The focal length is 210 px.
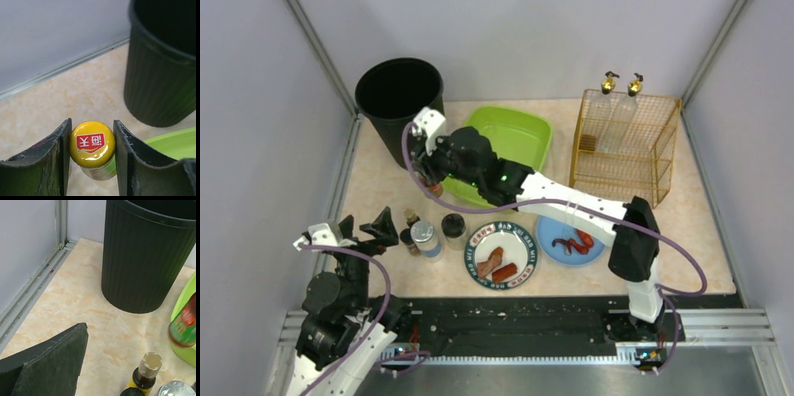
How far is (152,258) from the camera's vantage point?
422mm

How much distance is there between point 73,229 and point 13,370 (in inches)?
29.81

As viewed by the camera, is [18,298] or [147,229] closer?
[147,229]

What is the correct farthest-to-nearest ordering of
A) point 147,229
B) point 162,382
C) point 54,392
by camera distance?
point 162,382, point 147,229, point 54,392

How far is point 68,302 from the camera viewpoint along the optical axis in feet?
1.836

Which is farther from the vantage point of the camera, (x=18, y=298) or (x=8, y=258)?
(x=18, y=298)

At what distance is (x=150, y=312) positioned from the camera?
0.561 meters

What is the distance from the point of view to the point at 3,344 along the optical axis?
1.540ft

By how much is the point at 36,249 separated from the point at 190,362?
20.53 inches

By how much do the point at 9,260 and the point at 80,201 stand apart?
0.310 meters

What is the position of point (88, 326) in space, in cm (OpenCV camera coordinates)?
(-2.0, 6.6, 51.1)

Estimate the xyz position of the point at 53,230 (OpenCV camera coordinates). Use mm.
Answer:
(-139, -221, 752)

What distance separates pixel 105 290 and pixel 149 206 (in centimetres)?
24.9

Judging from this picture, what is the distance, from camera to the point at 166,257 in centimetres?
41.6

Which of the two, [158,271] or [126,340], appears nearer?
[158,271]

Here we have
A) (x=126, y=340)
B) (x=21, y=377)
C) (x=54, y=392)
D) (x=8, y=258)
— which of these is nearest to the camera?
(x=21, y=377)

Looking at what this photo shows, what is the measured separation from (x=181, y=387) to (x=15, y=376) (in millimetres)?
243

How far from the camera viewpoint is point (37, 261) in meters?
0.694

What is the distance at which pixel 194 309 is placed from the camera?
0.880ft

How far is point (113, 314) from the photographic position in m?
0.543

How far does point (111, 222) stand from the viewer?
17.14 inches

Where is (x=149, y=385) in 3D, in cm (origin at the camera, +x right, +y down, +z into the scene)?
(7.4, 12.8, 30.3)

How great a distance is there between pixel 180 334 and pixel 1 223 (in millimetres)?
422
